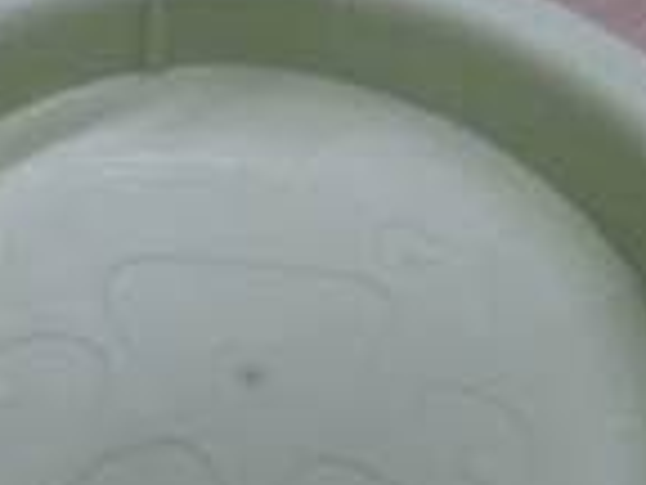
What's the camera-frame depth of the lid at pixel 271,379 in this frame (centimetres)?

7.7

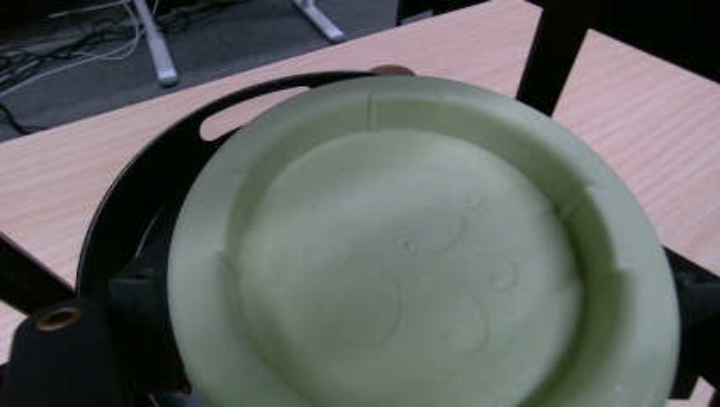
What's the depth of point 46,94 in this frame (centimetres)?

136.7

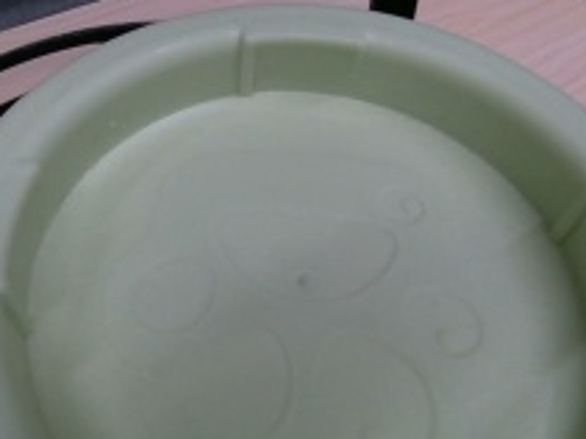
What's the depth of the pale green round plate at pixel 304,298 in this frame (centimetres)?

7.6

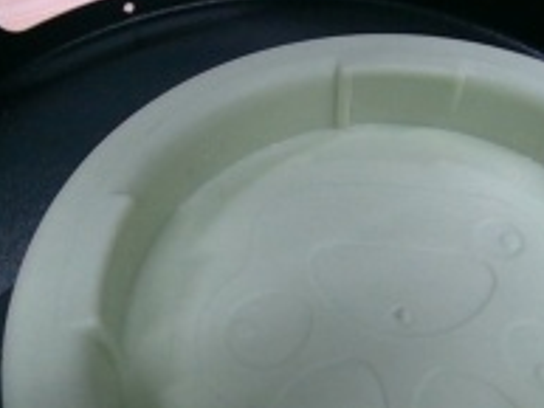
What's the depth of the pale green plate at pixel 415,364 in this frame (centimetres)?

7.1

